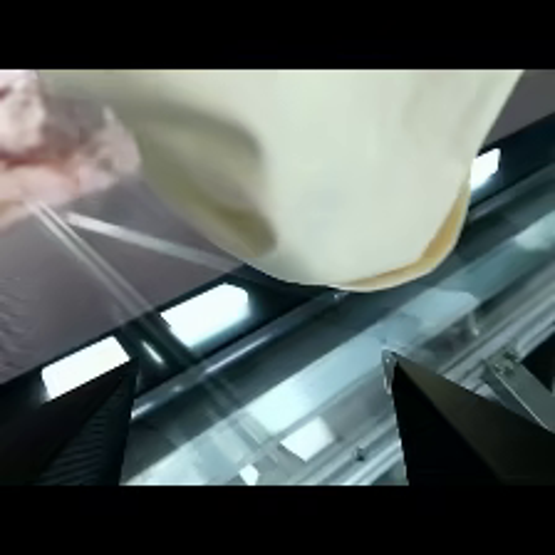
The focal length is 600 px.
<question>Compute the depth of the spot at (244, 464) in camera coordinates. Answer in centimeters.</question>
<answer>About 34.3cm from the camera.</answer>
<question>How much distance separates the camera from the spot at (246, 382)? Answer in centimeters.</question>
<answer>The depth is 31.7cm.</answer>
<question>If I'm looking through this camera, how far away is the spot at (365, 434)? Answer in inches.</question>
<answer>The depth is 16.3in.</answer>
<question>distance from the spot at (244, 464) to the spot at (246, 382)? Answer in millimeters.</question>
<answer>approx 58mm</answer>
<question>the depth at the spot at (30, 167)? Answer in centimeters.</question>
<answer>Maybe 21.0cm.</answer>
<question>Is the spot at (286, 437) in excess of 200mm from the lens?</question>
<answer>yes</answer>
